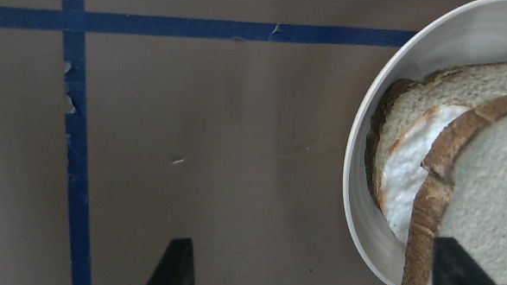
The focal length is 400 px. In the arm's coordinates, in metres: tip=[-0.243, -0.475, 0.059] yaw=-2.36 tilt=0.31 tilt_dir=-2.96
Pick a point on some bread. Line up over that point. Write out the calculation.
Bread: pixel (484, 194)
Where the gripper would land: (271, 179)
Gap right in the picture ≈ 0.093 m
Gap up in the picture ≈ 0.005 m, after correcting for the viewing angle (in raw pixels, the point is below the landing spot)
Picture right, in the arm's axes = (cos(yaw), sin(yaw)) = (cos(-2.36), sin(-2.36)) = (-0.710, -0.704)
Picture up, in the arm's axes = (-sin(yaw), cos(yaw)) = (0.704, -0.710)
Move = gap right × picture right + gap up × picture up = 0.093 × (-0.710, -0.704) + 0.005 × (0.704, -0.710) = (-0.063, -0.069) m
New position = tip + move = (-0.243, -0.475) + (-0.063, -0.069) = (-0.306, -0.544) m
Length of the move = √((-0.063)² + (-0.069)²) = 0.093 m
Lined up to begin with (within 0.02 m)? 0.093 ≥ 0.02, so no
